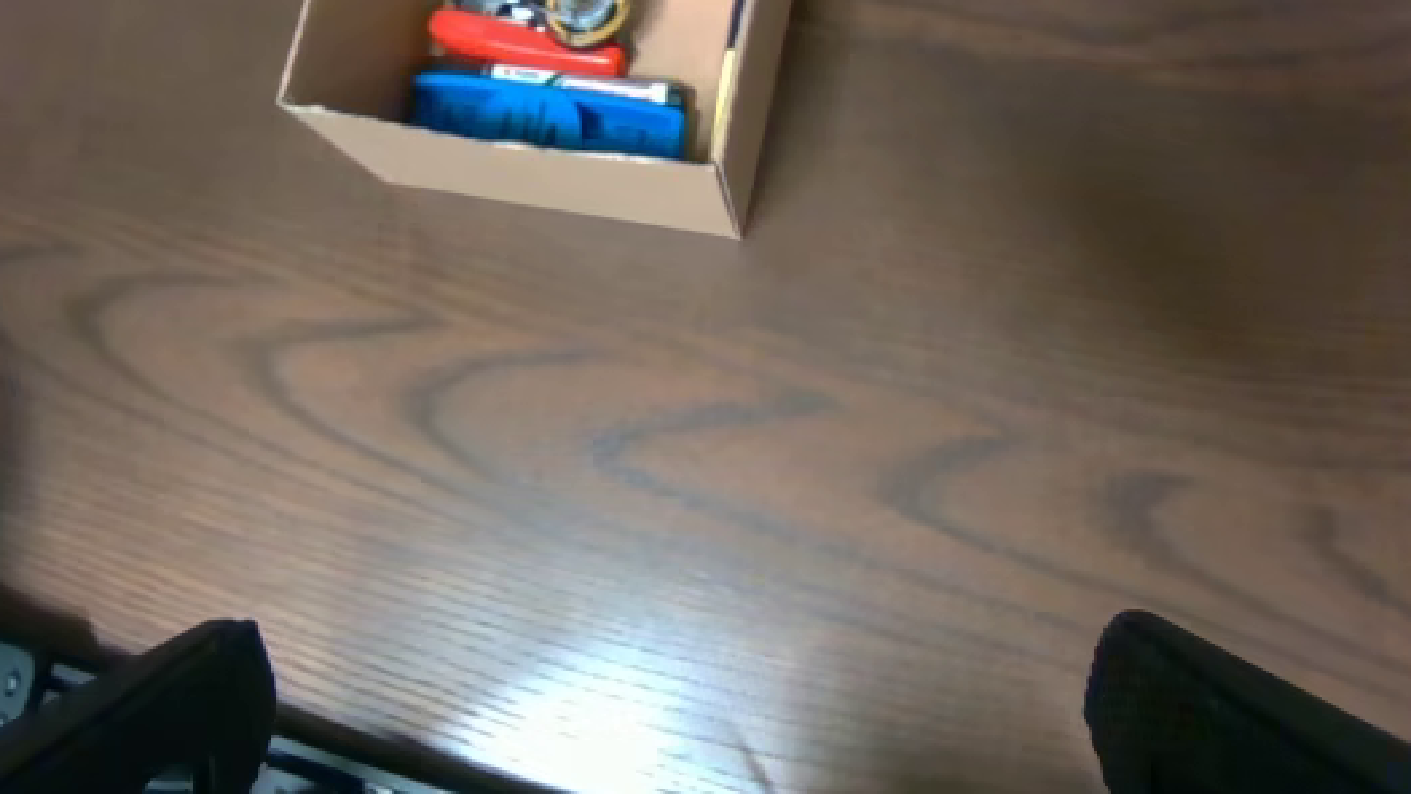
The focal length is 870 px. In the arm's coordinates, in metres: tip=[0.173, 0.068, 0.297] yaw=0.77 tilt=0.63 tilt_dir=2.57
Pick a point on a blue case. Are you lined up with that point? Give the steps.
Blue case: pixel (478, 108)
Spot straight below the gripper: (783, 559)
Offset right in the image ≈ -0.144 m
Offset up in the image ≈ 0.215 m
Image right, in the arm's axes = (cos(yaw), sin(yaw)) = (cos(0.77), sin(0.77)) = (0.718, 0.696)
Image up, in the arm's axes = (-sin(yaw), cos(yaw)) = (-0.696, 0.718)
Move = offset right × image right + offset up × image up = -0.144 × (0.718, 0.696) + 0.215 × (-0.696, 0.718) = (-0.253, 0.054) m
New position = tip + move = (0.173, 0.068) + (-0.253, 0.054) = (-0.080, 0.122) m
Length of the move = √((-0.253)² + 0.054²) = 0.259 m
Lined up (within 0.02 m)? 0.259 ≥ 0.02, so no
